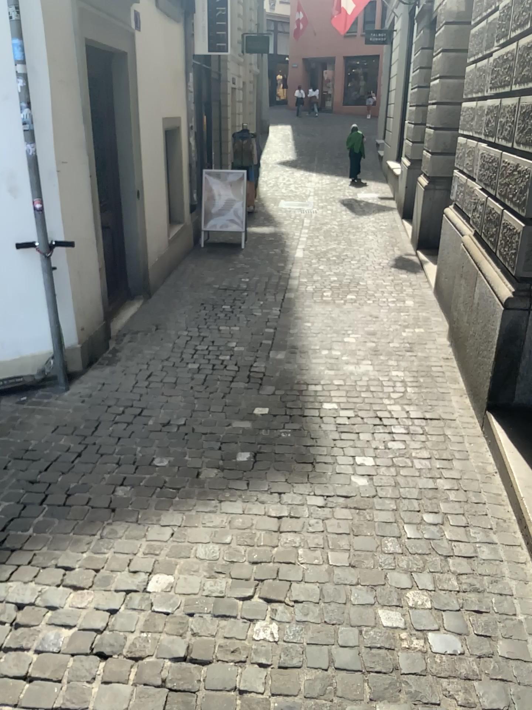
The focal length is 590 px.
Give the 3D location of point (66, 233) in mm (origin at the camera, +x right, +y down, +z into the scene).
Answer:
(-1276, -734, 3818)

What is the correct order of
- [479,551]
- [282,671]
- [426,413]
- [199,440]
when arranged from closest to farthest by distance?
1. [282,671]
2. [479,551]
3. [199,440]
4. [426,413]

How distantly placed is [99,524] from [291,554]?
0.84 m

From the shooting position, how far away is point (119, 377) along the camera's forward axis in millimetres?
4195

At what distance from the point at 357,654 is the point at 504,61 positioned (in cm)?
353

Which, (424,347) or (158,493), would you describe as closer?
(158,493)

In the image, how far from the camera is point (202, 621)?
205 cm

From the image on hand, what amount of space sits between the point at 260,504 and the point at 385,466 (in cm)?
76

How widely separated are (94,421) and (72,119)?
193 centimetres

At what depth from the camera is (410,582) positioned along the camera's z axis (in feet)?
7.45

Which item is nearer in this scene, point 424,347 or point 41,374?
point 41,374

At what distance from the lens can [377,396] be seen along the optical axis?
3990 mm

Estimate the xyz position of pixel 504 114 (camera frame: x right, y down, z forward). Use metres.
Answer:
(1.51, -1.47, 3.74)

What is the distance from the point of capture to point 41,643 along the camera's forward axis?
6.38 feet

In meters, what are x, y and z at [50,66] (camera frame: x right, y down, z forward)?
(-1.27, -1.65, 3.50)

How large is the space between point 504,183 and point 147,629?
3248 millimetres

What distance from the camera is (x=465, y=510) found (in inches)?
108

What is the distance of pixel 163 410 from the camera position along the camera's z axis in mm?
3729

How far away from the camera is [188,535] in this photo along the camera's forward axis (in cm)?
252

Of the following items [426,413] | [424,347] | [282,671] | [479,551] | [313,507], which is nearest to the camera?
[282,671]

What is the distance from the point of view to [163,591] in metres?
2.19

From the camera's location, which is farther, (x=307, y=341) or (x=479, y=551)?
(x=307, y=341)

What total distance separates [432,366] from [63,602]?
10.7 feet
